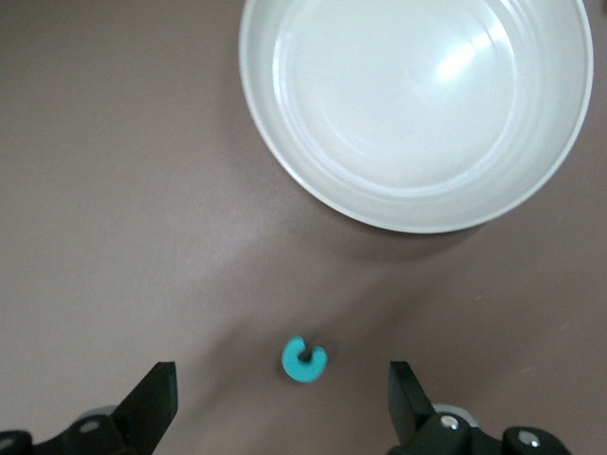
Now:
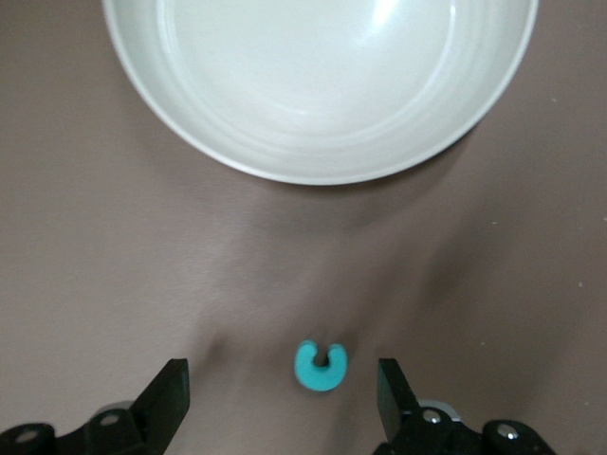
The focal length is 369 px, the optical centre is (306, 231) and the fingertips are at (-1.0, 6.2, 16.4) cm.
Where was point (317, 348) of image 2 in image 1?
[305, 345]
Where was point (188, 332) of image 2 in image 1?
[206, 298]
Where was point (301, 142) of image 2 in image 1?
[352, 178]
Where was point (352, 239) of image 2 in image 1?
[363, 268]
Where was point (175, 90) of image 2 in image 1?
[270, 99]
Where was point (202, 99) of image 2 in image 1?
[287, 113]
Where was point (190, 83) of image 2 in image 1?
[282, 97]
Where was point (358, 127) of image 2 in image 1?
[401, 183]
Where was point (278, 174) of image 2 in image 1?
[325, 197]
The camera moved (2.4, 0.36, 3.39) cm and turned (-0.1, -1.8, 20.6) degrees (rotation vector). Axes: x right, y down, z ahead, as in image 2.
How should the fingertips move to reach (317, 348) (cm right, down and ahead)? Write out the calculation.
Match in image 1: (305, 345)
Lens distortion: small
With the camera's turn undone = (305, 345) rotated by (0.1, 1.8, -20.6) degrees = (356, 336)
Disparity in x = 356 - 317 = 39 px
Pixels from centre = 356 - 306 = 50 px
Depth = (focal length * move right - pixels from centre * move ahead) / disparity = (369 * 2.4 - 50 * 3.39) / 39 = (885.6 - 169.5) / 39 = 716.1 / 39 = 18.4 cm
Right of the camera = (x - centre x) * depth / focal length = (317 - 306) * 18.4 / 369 = 0.5 cm
Down from the camera = (y - centre y) * depth / focal length = (348 - 231) * 18.4 / 369 = 5.8 cm
From the fingertips = (right, down, depth) - fingertips = (0.5, 5.8, 18.4) - (-1.0, 6.2, 16.4) = (1.5, -0.4, 2.0) cm
Would the fingertips close on that exact spot? no
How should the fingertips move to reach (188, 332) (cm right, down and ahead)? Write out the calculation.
Match in image 1: (206, 298)
Lens distortion: small
With the camera's turn undone = (206, 298) rotated by (0.1, 1.8, -20.6) degrees = (248, 326)
Disparity in x = 248 - 188 = 60 px
Pixels from centre = 248 - 306 = -58 px
Depth = (focal length * move right - pixels from centre * move ahead) / disparity = (369 * 2.4 - (-58) * 3.39) / 60 = (885.6 - (-196.62)) / 60 = 1082.22 / 60 = 18.0 cm
Right of the camera = (x - centre x) * depth / focal length = (188 - 306) * 18.0 / 369 = -5.8 cm
Down from the camera = (y - centre y) * depth / focal length = (332 - 231) * 18.0 / 369 = 4.9 cm
From the fingertips = (right, down, depth) - fingertips = (-5.8, 4.9, 18.0) - (-1.0, 6.2, 16.4) = (-4.8, -1.3, 1.6) cm
Would the fingertips close on that exact spot? no
